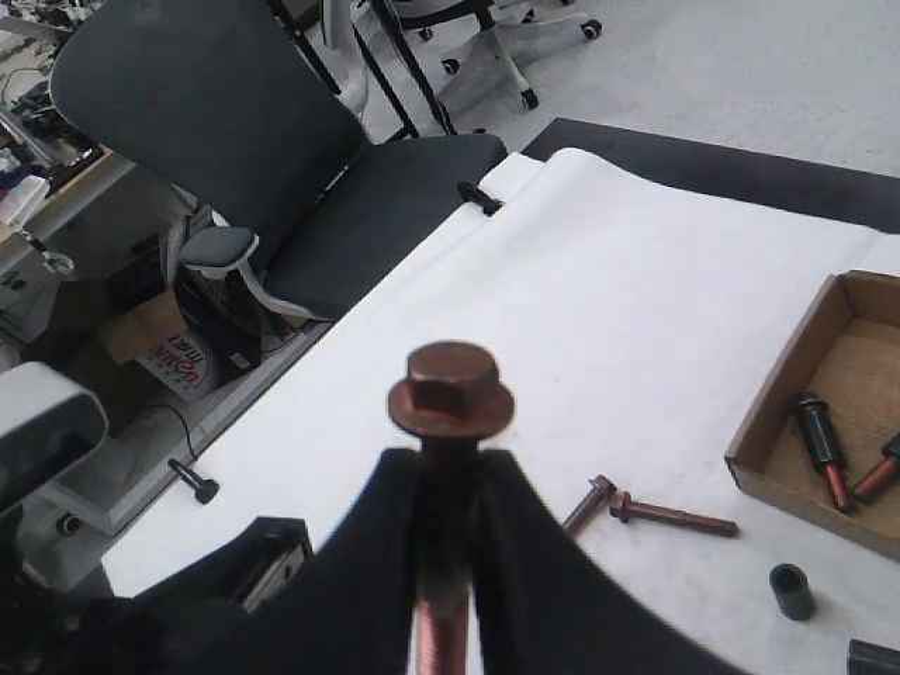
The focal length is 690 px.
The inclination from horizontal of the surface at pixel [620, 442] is 0 degrees.
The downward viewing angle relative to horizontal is 41 degrees.
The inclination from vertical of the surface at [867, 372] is 89 degrees.
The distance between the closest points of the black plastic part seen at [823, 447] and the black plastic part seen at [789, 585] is 6.8 cm.
